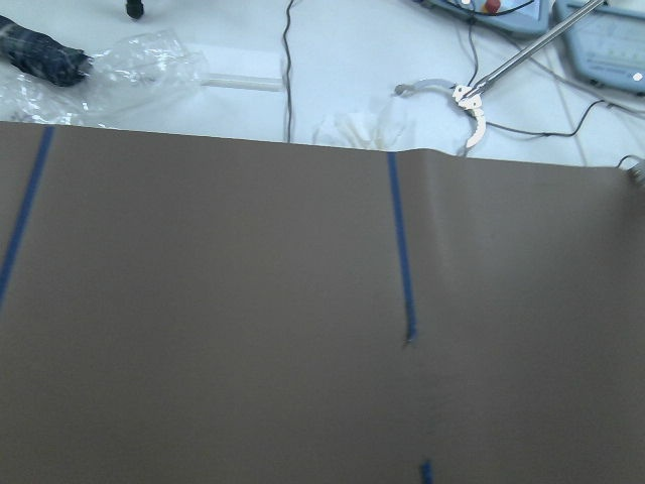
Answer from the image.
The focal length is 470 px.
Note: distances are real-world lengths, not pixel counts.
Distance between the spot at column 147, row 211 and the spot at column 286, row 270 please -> 15.9 centimeters
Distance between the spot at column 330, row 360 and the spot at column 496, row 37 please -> 85.9 centimeters
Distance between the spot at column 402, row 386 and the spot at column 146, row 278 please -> 28.3 centimeters
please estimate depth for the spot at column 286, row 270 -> 51.0 centimeters
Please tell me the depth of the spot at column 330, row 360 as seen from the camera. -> 48.0 centimeters
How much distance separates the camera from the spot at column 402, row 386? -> 49.2 centimeters
